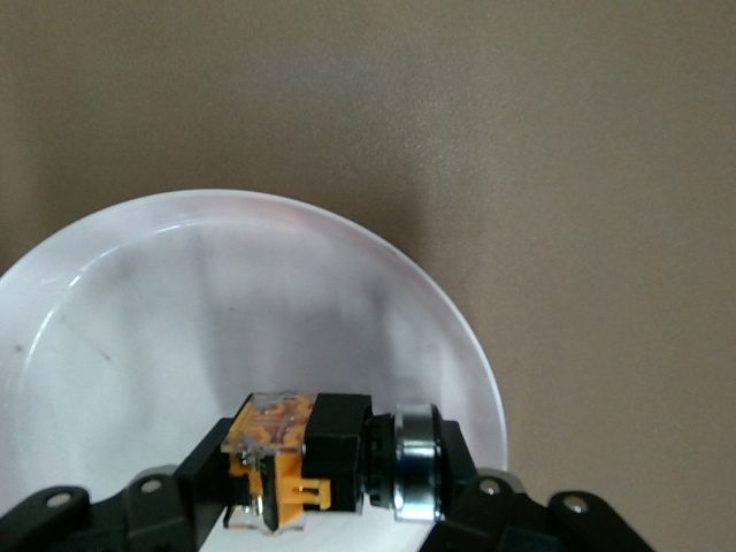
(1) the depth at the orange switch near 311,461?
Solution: 12.2 centimeters.
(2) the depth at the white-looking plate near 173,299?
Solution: 15.2 centimeters.
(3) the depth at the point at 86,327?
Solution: 15.2 centimeters.
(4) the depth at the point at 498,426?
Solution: 14.6 centimeters.
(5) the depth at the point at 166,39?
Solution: 14.0 centimeters.
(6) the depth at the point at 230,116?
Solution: 14.5 centimeters.
